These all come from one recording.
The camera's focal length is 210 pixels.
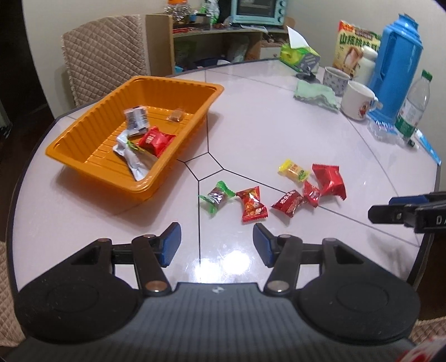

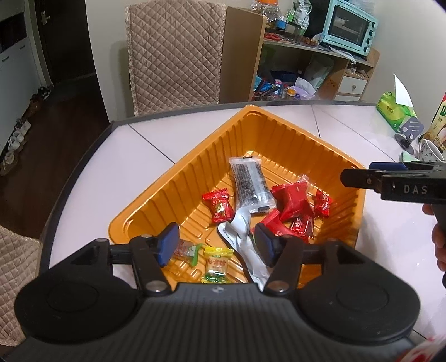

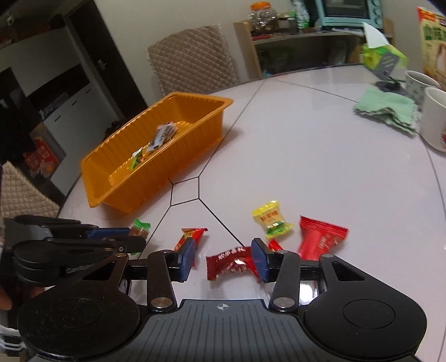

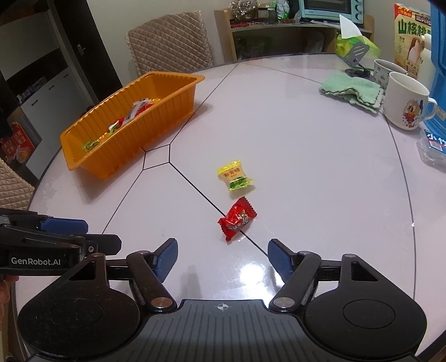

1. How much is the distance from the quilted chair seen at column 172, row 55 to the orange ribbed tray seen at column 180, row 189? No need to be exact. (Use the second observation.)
Close to 808 mm.
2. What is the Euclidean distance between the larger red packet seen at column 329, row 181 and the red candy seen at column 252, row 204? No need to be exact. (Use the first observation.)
Around 123 mm, point to point.
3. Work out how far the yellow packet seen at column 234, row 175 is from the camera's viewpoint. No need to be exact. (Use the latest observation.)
About 242 mm.
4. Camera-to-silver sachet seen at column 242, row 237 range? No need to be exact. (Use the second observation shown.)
222 mm or so.
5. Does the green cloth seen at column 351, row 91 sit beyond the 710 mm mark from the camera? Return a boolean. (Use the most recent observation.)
False
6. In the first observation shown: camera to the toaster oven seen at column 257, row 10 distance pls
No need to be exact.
1001 mm from the camera.
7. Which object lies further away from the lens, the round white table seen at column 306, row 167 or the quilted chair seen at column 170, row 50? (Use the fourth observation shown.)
I'd go with the quilted chair.
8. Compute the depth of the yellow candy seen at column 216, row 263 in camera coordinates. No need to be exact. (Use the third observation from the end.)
Looks like 209 mm.
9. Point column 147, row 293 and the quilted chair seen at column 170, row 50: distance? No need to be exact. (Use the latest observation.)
I'd say 1209 mm.
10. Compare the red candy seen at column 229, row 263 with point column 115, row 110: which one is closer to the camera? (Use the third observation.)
The closer one is the red candy seen at column 229, row 263.
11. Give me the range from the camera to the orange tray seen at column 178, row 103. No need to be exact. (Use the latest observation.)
The camera is 333 mm from the orange tray seen at column 178, row 103.
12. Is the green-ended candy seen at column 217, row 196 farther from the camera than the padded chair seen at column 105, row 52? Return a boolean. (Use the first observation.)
False
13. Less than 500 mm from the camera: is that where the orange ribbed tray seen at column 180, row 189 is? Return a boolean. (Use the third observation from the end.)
True
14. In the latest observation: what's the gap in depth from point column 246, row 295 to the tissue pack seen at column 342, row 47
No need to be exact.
Estimated 261 mm.
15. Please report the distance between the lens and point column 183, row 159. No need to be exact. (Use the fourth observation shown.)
That's 299 mm.
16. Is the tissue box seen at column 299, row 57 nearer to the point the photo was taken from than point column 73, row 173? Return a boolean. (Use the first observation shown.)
False
